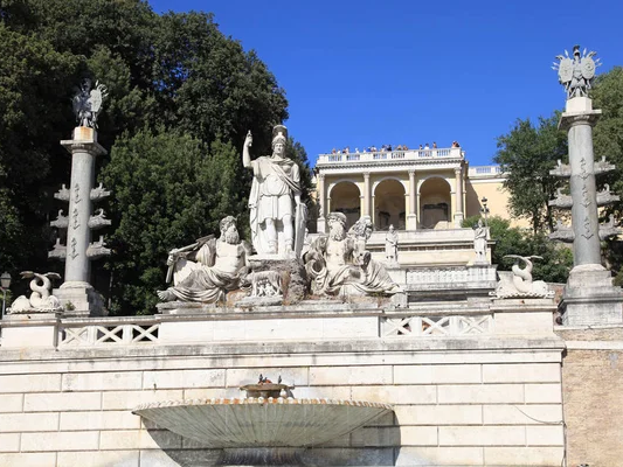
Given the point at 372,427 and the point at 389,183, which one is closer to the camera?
the point at 372,427

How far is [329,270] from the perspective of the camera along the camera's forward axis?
2020cm

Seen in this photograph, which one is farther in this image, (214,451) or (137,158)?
(137,158)

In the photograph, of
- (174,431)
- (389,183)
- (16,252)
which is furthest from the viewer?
(389,183)

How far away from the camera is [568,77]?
93.4ft

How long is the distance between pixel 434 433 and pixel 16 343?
950 cm

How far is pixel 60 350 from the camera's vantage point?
19.7m

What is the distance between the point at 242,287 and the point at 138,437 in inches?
157

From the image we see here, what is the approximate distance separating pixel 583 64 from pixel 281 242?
1340 centimetres

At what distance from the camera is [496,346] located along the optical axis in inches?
720

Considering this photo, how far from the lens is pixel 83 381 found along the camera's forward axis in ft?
63.8

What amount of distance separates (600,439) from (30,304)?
13.1m

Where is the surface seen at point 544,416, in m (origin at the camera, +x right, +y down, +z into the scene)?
(4.74, 3.72, 17.95)

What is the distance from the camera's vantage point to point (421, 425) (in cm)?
1823

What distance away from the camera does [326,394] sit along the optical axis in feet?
60.9

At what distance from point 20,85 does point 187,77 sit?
30.7ft

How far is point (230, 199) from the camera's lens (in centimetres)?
3410

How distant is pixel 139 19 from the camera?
40.0 m

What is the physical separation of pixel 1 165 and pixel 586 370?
2064cm

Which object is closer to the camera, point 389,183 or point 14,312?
point 14,312

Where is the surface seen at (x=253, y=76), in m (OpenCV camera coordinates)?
(-2.63, -7.06, 39.67)

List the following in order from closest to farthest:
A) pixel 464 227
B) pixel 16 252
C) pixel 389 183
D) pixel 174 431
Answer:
1. pixel 174 431
2. pixel 16 252
3. pixel 464 227
4. pixel 389 183

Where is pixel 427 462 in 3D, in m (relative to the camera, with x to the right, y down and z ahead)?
(2.37, 4.70, 18.07)
